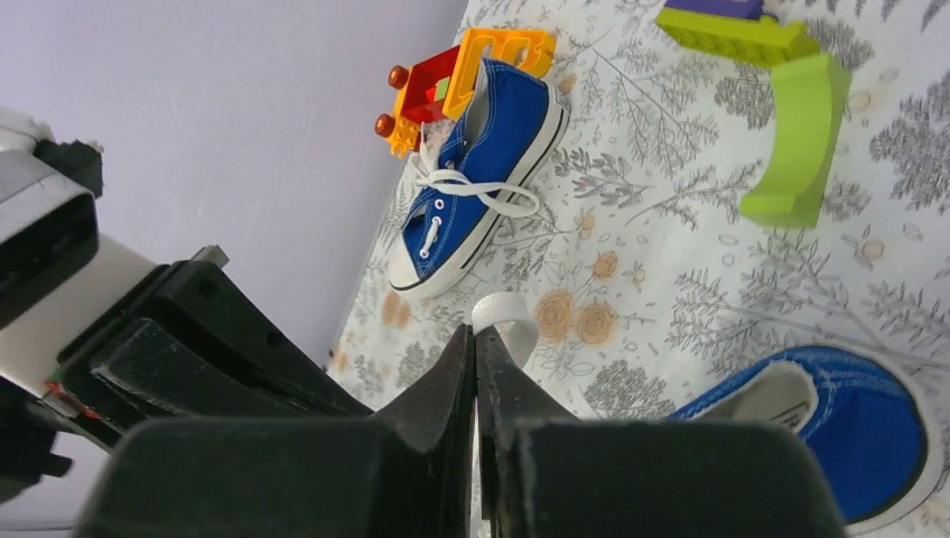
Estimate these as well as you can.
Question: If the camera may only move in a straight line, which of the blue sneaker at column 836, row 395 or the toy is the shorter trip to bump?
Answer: the blue sneaker

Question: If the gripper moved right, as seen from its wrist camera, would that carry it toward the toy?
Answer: yes

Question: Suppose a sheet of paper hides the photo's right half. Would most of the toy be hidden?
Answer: yes

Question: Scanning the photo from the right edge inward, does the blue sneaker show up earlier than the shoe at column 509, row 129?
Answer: yes

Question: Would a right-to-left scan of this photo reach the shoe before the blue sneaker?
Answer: no

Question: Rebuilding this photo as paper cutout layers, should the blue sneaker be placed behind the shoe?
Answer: no

